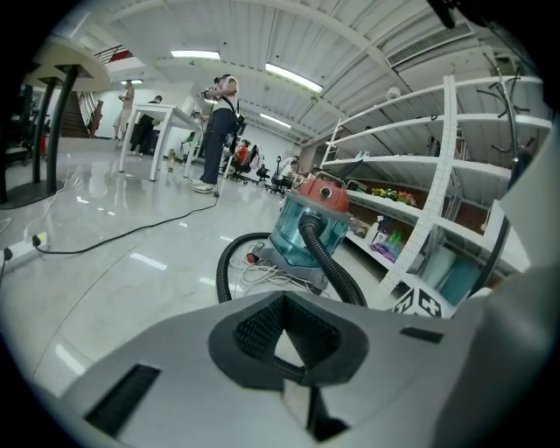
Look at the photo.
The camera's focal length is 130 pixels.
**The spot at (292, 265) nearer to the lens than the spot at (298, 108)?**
Yes.

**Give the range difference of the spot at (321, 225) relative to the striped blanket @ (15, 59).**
I don't see the striped blanket anywhere in the frame.

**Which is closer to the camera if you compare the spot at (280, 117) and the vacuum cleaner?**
The vacuum cleaner.

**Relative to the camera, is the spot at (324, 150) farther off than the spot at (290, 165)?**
No.

